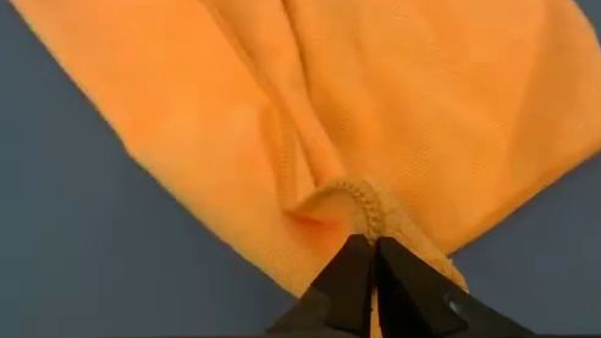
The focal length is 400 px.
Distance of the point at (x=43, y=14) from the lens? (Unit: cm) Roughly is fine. I'd say 22 cm.
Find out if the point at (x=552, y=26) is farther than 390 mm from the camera No
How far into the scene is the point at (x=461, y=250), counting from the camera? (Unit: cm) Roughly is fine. 20 cm from the camera.
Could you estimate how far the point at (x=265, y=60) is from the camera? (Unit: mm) It's roughly 213 mm from the lens.
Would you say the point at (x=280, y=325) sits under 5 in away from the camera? Yes
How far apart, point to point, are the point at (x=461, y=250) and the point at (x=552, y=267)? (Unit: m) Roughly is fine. About 0.05 m apart.
